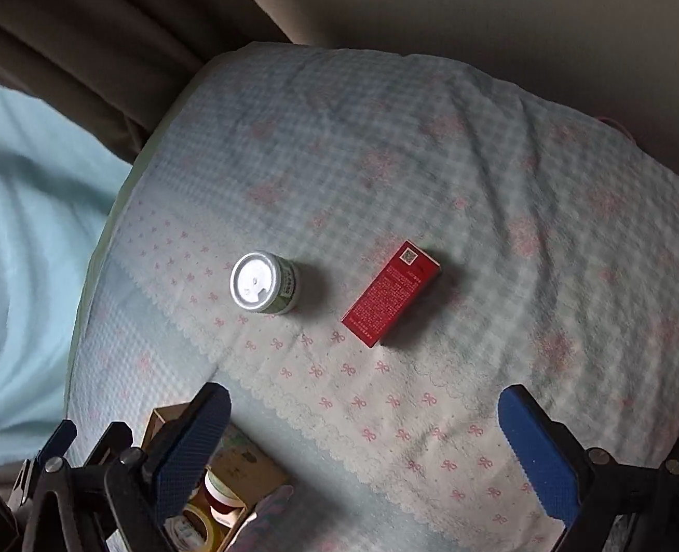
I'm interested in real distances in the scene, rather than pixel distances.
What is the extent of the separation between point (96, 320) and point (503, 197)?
76.1 centimetres

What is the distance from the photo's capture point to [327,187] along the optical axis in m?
0.376

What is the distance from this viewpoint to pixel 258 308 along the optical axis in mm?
331

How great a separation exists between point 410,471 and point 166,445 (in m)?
0.291

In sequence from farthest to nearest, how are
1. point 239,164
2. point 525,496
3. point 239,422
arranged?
point 239,164 > point 239,422 > point 525,496

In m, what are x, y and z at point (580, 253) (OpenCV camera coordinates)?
(0.238, -0.026, 0.251)

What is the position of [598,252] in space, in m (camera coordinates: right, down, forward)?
(0.260, -0.028, 0.243)

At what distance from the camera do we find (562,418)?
0.757 ft

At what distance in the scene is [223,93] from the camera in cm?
49.3

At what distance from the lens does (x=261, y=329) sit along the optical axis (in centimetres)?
38.2

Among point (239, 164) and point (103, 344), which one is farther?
point (103, 344)

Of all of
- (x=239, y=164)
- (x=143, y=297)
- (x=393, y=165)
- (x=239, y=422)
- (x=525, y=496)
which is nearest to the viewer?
(x=525, y=496)

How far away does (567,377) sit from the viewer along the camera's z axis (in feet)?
0.778

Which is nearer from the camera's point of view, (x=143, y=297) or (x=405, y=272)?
(x=405, y=272)

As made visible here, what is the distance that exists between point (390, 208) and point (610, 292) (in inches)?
10.02

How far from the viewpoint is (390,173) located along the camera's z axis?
348mm

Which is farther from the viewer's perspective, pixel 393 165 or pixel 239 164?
pixel 239 164

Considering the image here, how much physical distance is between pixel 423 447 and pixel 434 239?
8.54 inches

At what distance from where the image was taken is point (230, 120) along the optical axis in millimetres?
469

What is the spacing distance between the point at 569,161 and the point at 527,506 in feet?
1.237

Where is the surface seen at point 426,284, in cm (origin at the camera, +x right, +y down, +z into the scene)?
(8.0, 0.8, 28.7)

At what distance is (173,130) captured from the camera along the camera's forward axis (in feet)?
1.714

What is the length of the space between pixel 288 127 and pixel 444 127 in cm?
21.5
